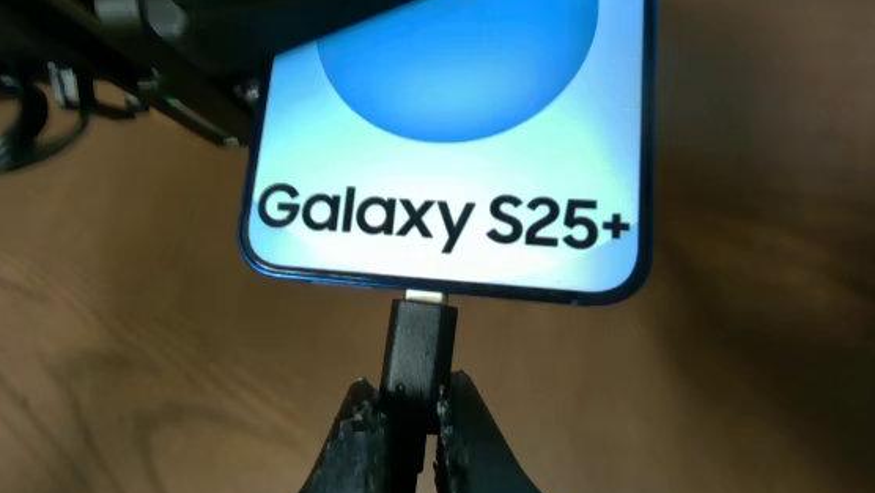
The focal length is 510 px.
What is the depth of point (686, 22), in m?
0.340
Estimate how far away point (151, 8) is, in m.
0.083
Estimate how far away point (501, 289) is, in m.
0.089
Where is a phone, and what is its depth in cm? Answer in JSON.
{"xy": [452, 150], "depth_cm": 9.5}
